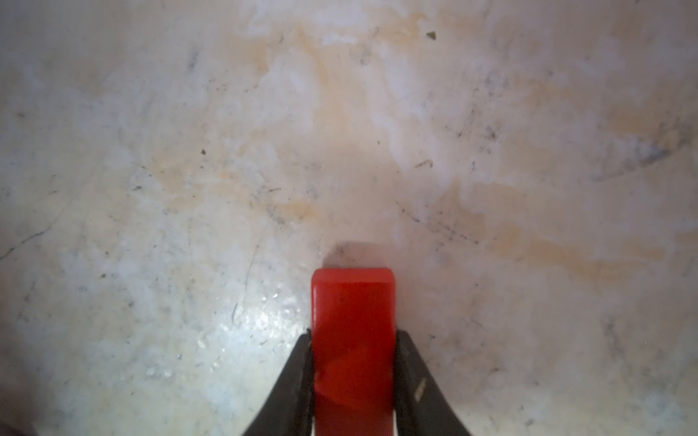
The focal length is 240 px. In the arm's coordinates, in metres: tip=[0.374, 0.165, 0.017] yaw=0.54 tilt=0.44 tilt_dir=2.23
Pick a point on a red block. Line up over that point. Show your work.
Red block: pixel (353, 302)
Where the gripper would land: (351, 354)
Error right in the picture ≈ 0.001 m
Error up in the picture ≈ 0.024 m
Picture right, in the arm's axes = (cos(yaw), sin(yaw)) = (cos(0.54), sin(0.54)) = (0.858, 0.514)
Picture up, in the arm's axes = (-sin(yaw), cos(yaw)) = (-0.514, 0.858)
Move = error right × picture right + error up × picture up = 0.001 × (0.858, 0.514) + 0.024 × (-0.514, 0.858) = (-0.011, 0.021) m
New position = tip + move = (0.374, 0.165) + (-0.011, 0.021) = (0.363, 0.186) m
Length of the move = √((-0.011)² + 0.021²) = 0.024 m
Lined up to begin with (within 0.02 m)? 0.024 ≥ 0.02, so no
